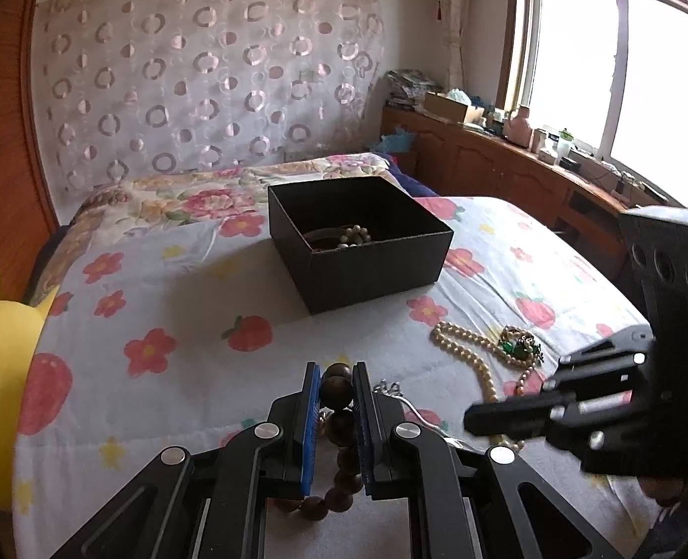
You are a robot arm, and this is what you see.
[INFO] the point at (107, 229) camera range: 743 millimetres
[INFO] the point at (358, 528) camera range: 115 millimetres
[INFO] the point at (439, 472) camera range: 60 millimetres
